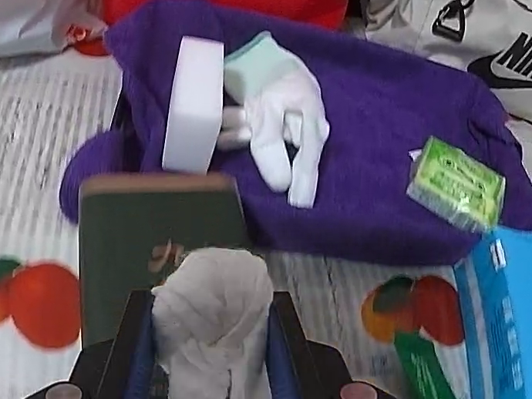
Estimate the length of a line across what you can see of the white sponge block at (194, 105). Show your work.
Physical size: about 3.2 cm
Opposite edges: (169, 102), (223, 110)
Size in the image = sqrt((223 - 169)^2 + (110 - 102)^2) = 55 px
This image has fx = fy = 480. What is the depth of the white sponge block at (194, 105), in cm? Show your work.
Distance = focal length * physical size / size in the image = 480 * 3.2 / 55 = 27.9 cm
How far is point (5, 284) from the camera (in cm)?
24.4
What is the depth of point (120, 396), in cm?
7.4
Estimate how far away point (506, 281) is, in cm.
23.8
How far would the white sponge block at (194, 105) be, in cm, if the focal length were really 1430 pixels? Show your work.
Distance = focal length * physical size / size in the image = 1430 * 3.2 / 55 = 83.2 cm
